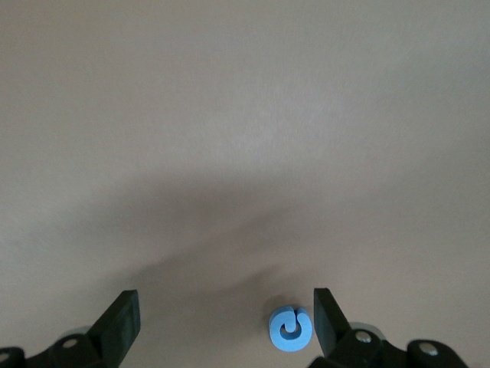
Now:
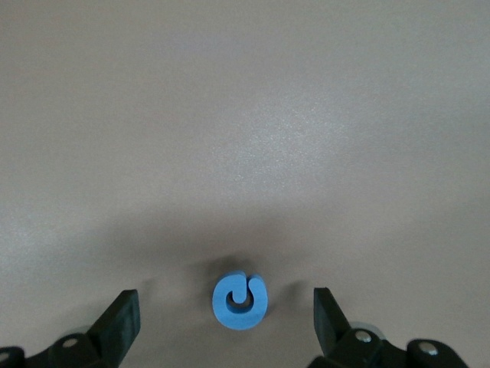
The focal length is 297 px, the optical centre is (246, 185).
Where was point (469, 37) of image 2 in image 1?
[467, 116]
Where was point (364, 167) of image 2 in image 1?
[383, 224]
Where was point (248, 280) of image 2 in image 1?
[296, 314]
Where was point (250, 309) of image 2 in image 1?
[299, 336]
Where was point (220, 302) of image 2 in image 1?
[275, 332]
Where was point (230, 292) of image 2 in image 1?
[283, 324]
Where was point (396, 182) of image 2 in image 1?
[407, 234]
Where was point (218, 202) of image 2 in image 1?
[270, 257]
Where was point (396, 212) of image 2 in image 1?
[408, 257]
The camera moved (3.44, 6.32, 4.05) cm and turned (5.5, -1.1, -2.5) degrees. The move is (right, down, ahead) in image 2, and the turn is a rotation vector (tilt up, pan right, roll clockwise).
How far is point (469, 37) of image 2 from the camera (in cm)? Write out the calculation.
Match in image 1: (467, 116)
Lens distortion: small
Corrected for the turn = (467, 116) rotated by (-5.5, 1.1, 2.5) degrees = (475, 154)
Parallax in y = 154 - 37 = 117 px
Pixels from centre = 154 - 185 = -31 px
Depth = (focal length × move down - pixels from centre × move ahead) / parallax = (297 × 6.32 - (-31) × 4.05) / 117 = (1877.04 - (-125.55)) / 117 = 2002.59 / 117 = 17.1 cm
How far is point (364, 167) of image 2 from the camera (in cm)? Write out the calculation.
Match in image 1: (383, 224)
Lens distortion: small
Corrected for the turn = (383, 224) rotated by (-5.5, 1.1, 2.5) degrees = (390, 260)
Parallax in y = 260 - 167 = 93 px
Pixels from centre = 260 - 185 = 75 px
Depth = (focal length × move down - pixels from centre × move ahead) / parallax = (297 × 6.32 - 75 × 4.05) / 93 = (1877.04 - 303.75) / 93 = 1573.29 / 93 = 16.9 cm
